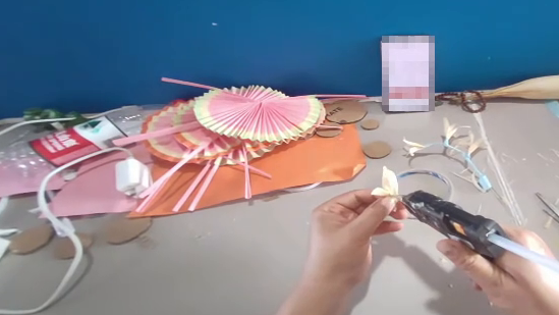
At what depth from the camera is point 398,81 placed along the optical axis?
18.43 inches

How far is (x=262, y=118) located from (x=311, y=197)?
0.530 feet

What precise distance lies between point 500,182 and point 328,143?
0.822ft

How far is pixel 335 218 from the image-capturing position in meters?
0.308

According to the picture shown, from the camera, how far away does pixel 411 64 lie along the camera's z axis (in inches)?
17.66

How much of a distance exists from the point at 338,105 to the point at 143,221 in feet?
1.073

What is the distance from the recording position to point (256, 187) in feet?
1.523

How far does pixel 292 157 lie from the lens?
48.8 cm

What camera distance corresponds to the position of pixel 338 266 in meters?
0.279

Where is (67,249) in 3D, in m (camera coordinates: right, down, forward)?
(-0.228, 0.136, 0.514)

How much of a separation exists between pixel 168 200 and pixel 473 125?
1.427 feet

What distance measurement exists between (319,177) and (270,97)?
0.625 ft

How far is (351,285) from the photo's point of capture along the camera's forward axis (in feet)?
0.957

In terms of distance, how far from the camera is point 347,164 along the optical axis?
1.469ft

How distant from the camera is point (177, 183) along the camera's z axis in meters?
0.521

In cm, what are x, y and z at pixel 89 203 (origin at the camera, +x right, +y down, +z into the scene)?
(-22.6, 7.3, 54.6)

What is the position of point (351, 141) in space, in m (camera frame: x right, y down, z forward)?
(0.102, -0.029, 0.482)
